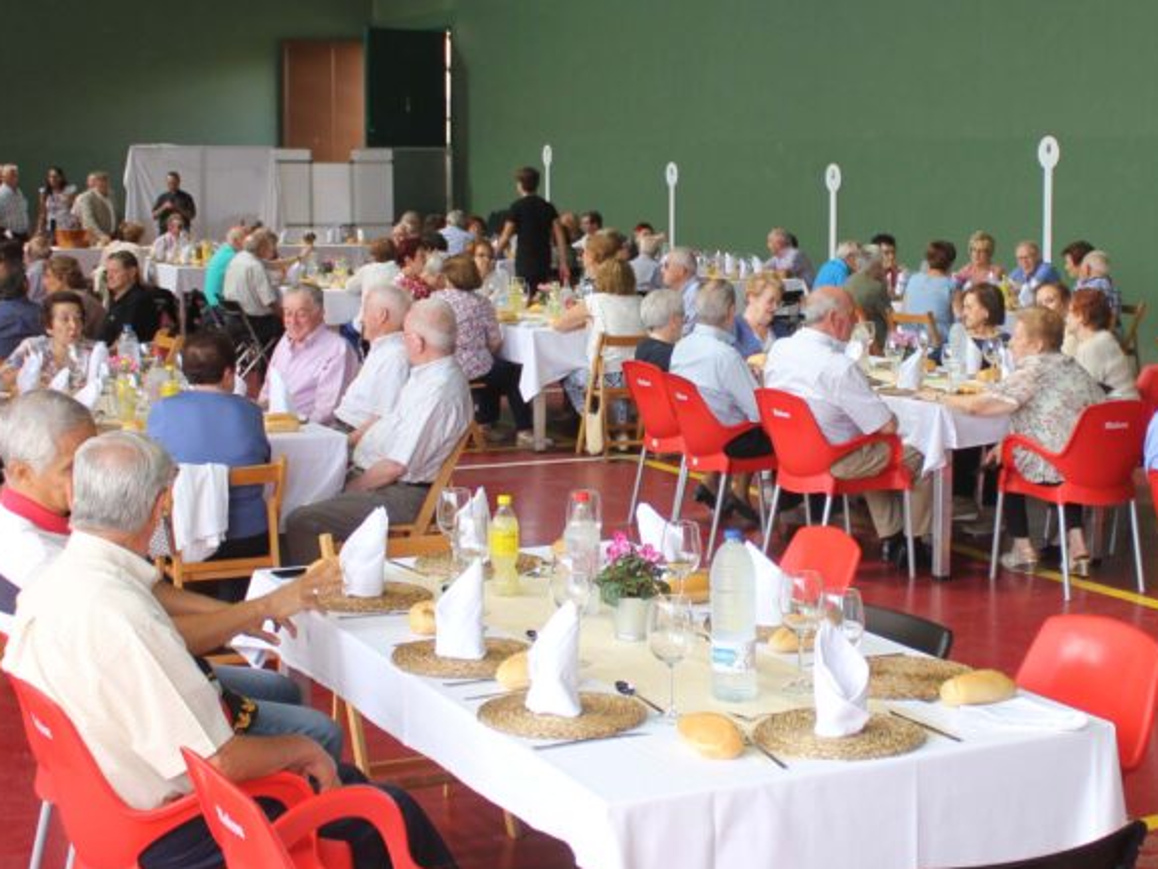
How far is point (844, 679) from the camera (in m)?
3.152
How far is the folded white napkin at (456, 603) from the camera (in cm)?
368.8
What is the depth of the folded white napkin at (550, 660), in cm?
329.9
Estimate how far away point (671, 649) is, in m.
3.426
